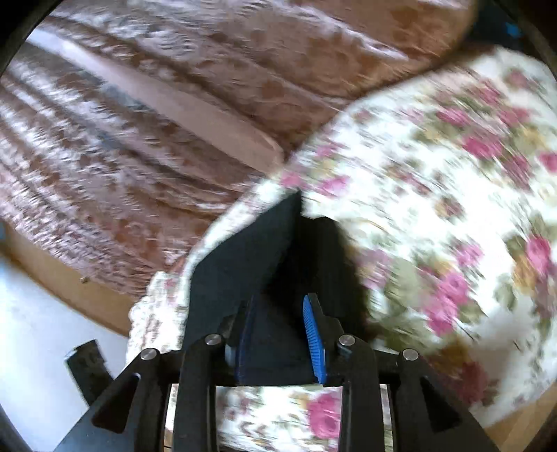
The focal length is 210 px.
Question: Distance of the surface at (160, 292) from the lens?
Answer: 85.2 cm

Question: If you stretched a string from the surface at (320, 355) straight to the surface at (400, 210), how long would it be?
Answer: 17.6 cm

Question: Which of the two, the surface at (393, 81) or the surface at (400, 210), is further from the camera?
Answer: the surface at (393, 81)

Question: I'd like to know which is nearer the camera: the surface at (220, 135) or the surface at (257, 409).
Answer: the surface at (257, 409)

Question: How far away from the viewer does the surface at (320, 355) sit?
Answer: 7.4 cm

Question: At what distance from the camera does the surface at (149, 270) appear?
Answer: 83.5 cm

